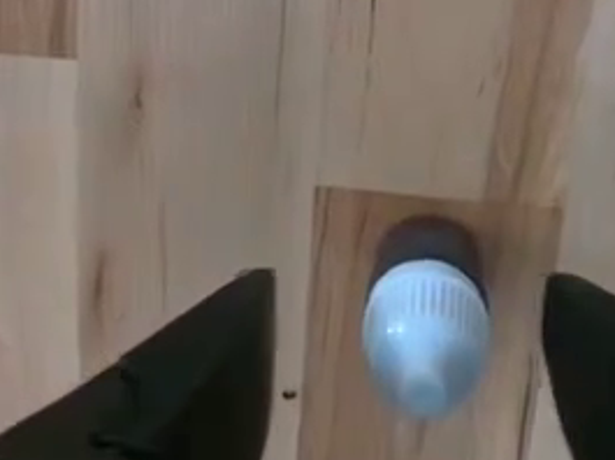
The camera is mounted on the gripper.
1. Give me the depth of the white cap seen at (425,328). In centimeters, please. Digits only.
10.0
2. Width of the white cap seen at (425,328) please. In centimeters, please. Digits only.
1.8
